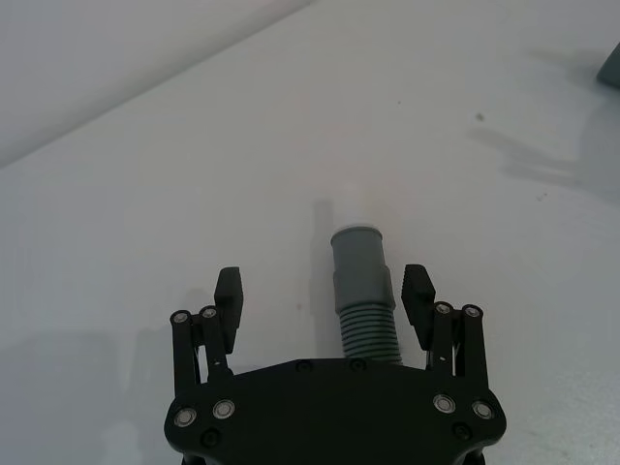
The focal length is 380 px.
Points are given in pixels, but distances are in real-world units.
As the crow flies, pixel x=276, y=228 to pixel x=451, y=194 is 114mm.
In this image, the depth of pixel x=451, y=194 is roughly 244mm.
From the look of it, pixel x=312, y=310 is 207mm from the camera.
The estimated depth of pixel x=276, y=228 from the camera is 233mm.
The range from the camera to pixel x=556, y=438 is 180mm.
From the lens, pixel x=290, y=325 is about 202mm away.
